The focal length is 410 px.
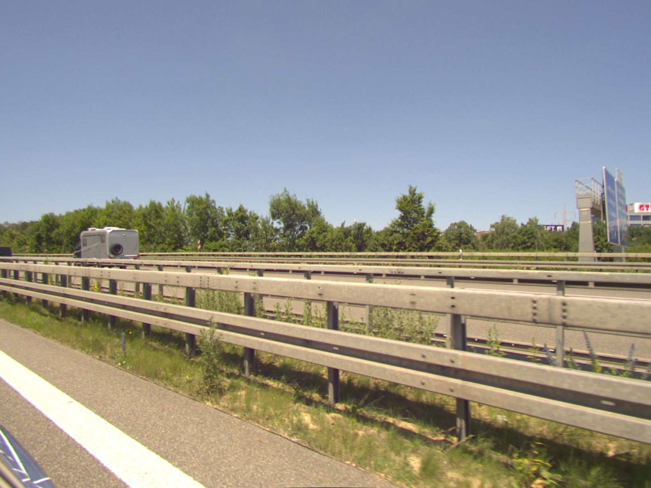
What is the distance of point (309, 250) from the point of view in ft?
111

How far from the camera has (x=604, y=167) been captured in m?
25.5

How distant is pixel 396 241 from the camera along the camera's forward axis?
2777 cm

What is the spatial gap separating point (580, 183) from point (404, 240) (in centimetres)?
1140

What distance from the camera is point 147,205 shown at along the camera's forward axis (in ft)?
170

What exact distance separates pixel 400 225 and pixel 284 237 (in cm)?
1347

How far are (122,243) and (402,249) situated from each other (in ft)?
59.8

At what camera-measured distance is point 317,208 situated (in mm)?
35434

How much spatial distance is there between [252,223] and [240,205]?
243 centimetres

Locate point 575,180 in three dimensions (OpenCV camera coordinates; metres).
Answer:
(15.18, -3.73, 24.44)

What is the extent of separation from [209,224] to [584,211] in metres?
33.9

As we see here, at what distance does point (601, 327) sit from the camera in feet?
7.89

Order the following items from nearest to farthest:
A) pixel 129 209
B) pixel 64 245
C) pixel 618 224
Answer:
1. pixel 618 224
2. pixel 129 209
3. pixel 64 245

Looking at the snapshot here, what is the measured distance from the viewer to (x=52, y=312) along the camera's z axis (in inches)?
392

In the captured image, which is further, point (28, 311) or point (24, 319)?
point (28, 311)

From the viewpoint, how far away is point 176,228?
152 ft

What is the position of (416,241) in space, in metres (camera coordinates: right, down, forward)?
(6.18, -0.18, 27.40)

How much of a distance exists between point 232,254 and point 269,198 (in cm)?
597

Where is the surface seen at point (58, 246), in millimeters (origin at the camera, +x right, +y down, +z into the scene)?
(-41290, 373, 63372)

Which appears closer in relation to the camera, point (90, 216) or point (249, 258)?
point (249, 258)

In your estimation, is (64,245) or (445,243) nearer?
(445,243)

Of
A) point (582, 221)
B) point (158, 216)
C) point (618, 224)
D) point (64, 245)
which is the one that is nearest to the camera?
point (582, 221)

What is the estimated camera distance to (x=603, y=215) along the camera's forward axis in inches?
1118
